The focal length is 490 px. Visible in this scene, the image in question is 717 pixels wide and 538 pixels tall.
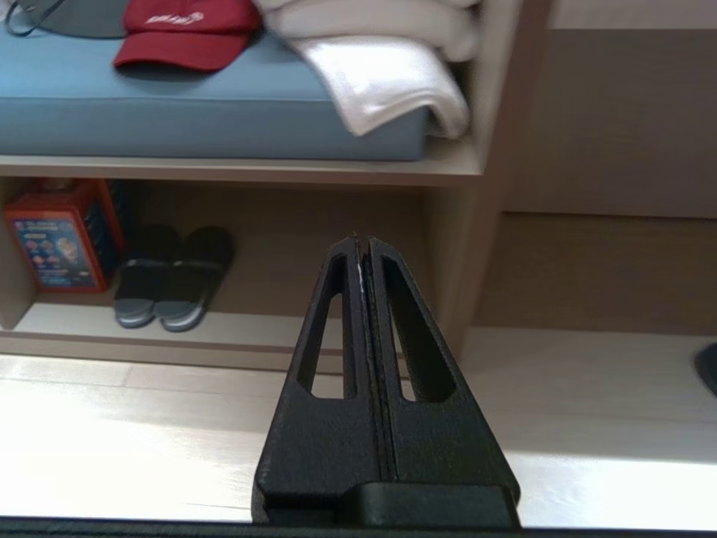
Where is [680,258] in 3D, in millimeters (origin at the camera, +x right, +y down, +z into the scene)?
(732, -23, 1164)

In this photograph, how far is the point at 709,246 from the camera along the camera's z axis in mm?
1202

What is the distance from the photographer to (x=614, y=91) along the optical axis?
1077 millimetres

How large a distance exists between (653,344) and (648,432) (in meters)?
0.20

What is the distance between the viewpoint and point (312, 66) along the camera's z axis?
620 mm

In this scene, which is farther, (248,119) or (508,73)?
(248,119)

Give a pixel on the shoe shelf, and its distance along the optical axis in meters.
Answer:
[198,170], 0.620 meters

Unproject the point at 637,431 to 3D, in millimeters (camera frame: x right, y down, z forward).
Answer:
(464, 272, 842)

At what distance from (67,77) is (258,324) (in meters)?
0.49

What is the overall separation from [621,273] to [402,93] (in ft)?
2.60

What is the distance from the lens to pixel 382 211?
3.784 feet

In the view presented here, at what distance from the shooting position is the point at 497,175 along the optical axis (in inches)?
24.45

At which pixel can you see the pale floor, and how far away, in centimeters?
(63, 419), 80.1 centimeters

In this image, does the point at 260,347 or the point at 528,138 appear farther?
the point at 528,138

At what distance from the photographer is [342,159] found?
63.5 centimetres

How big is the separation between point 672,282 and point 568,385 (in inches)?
16.19

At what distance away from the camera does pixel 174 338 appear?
2.801 feet

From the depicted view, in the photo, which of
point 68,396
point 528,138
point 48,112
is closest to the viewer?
point 48,112

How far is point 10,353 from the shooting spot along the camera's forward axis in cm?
89.1
